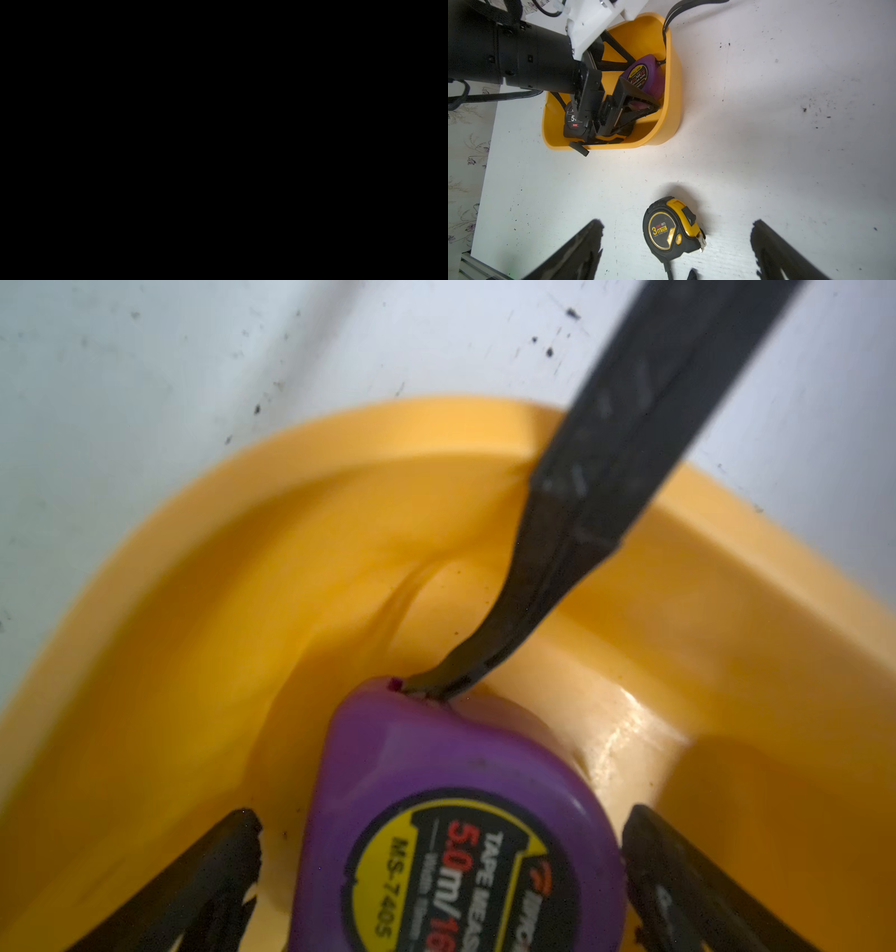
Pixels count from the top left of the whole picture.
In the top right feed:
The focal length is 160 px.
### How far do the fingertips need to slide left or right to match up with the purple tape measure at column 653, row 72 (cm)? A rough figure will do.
Left: 3 cm

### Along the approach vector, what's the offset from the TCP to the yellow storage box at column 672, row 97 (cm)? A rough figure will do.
12 cm

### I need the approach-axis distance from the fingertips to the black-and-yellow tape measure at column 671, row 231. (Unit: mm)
52 mm

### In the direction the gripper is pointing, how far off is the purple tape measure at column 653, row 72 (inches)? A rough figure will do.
7 in

